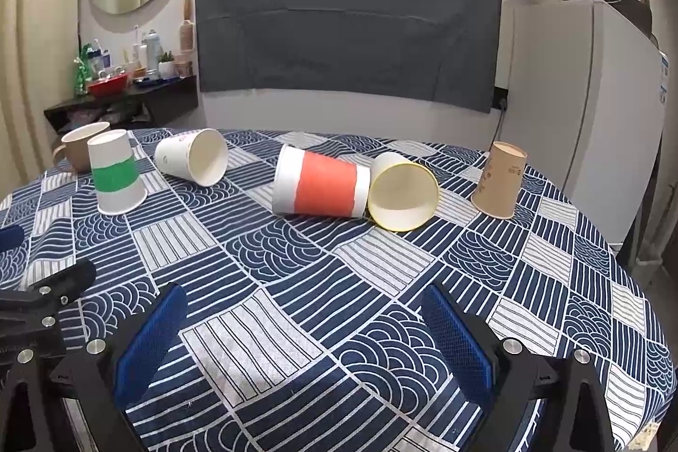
- In the wrist camera image, does the brown paper cup seen at (497, 190) need to be moved right or left to be at the brown ceramic mug seen at (73, 147)?
Options: left | right
- left
- Which direction, right or left, gets the orange-banded cup seen at (313, 184) over to the brown paper cup seen at (497, 190)?
Options: right | left
- right
- Based on the image, is the orange-banded cup seen at (313, 184) less than 0.024 metres across?
Options: Yes | No
- No
